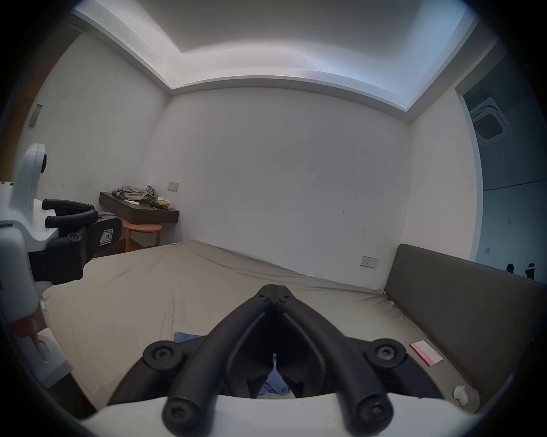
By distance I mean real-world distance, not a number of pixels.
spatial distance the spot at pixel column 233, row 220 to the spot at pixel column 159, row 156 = 5 ft
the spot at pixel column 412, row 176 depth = 4 ft
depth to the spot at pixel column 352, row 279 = 4 ft
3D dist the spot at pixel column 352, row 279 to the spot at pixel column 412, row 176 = 4 ft
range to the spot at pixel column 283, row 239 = 5 ft
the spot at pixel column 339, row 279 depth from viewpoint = 4 ft
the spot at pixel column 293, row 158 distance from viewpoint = 5 ft
